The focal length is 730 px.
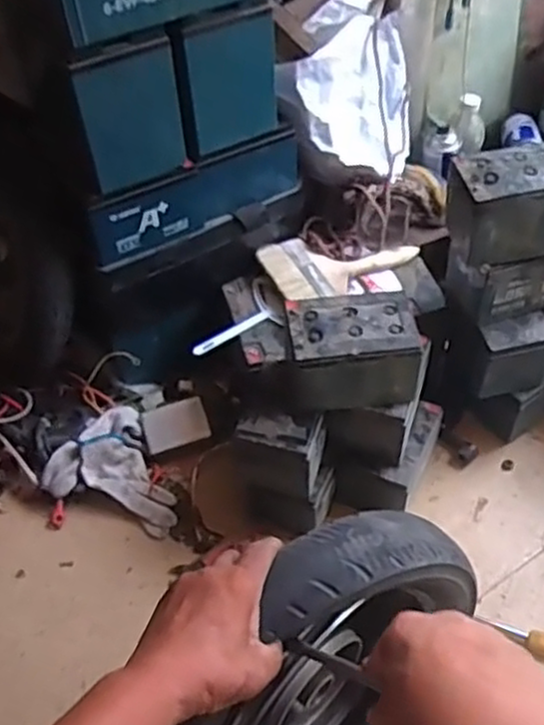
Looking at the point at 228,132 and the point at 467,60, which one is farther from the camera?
the point at 467,60

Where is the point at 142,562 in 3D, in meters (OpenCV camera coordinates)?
(-0.172, 0.265, 0.955)

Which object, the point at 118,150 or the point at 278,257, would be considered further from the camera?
the point at 278,257

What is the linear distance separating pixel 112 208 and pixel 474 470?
60.4cm

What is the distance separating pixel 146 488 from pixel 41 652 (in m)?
0.25

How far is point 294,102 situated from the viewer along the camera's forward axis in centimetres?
93.7

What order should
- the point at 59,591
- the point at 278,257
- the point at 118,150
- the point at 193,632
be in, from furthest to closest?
1. the point at 278,257
2. the point at 59,591
3. the point at 118,150
4. the point at 193,632

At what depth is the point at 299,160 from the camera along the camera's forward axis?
0.99 m

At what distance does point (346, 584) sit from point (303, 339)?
0.34 m

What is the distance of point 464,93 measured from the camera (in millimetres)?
1116

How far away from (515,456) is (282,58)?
62.3cm

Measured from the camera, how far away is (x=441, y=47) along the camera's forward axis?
105.7cm

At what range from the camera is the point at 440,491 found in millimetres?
1003

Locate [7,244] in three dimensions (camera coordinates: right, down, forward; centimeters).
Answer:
(-33.6, -14.9, 95.1)

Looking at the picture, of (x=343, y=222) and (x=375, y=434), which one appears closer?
(x=375, y=434)

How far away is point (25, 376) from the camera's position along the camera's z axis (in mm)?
1058

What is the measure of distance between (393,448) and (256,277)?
32.7 centimetres

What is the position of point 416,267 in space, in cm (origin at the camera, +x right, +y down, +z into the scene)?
(21.1, -13.8, 106.4)

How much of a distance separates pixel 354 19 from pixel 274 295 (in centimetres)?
36.6

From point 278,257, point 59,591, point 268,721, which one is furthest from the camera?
point 278,257

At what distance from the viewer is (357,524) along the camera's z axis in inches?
23.26

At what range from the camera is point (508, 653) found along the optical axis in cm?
35.7

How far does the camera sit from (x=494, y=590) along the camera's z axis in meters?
0.91
